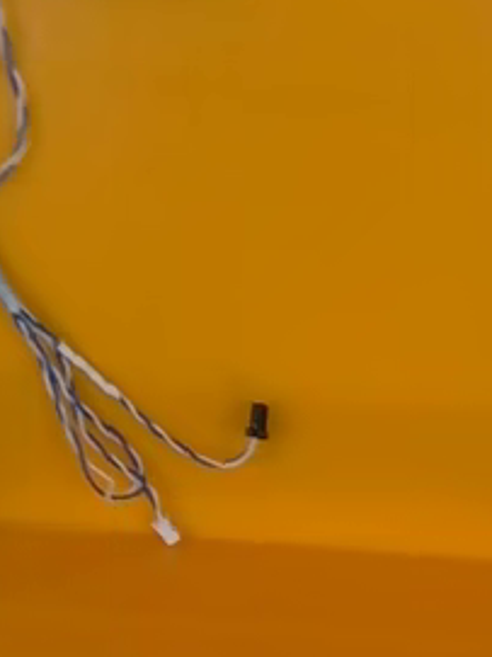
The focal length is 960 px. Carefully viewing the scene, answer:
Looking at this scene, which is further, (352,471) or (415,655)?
(352,471)

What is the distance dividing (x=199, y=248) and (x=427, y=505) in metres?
0.102

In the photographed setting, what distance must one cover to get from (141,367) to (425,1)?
12.7 cm

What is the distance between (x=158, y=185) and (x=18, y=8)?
57 mm

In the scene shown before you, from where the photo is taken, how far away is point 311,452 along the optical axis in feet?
0.929

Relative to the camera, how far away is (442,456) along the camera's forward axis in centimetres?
28.0

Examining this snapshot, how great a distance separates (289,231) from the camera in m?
0.268

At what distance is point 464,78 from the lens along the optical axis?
25.4 centimetres

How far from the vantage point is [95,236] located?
0.273 metres

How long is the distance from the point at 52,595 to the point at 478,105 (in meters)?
0.176

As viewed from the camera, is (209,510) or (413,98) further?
(209,510)

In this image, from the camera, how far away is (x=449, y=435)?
0.912ft

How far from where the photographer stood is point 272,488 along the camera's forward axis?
28.7 centimetres

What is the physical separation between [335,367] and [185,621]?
0.082 m

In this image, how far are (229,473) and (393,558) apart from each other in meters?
0.057

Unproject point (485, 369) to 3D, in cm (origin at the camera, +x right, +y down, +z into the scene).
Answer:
(7.0, 1.2, 27.2)

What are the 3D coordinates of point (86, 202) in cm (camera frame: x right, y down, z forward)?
(-4.3, -3.4, 27.1)

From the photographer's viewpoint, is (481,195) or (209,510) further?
(209,510)

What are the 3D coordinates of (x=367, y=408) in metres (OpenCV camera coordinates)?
(0.036, 0.023, 0.278)

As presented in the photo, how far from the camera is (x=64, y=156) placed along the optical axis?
0.268 m

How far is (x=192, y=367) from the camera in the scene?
11.00 inches
